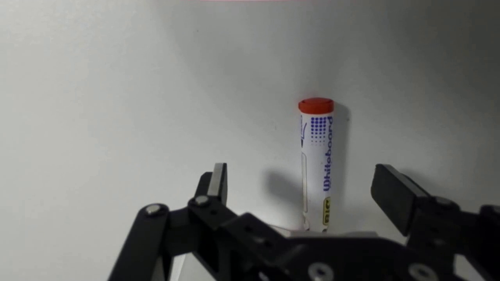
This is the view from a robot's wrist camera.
Q1. Judging by the image, how wide do you think the marker is? Give it in millimetres. Format: JSON
A1. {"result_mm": 20}

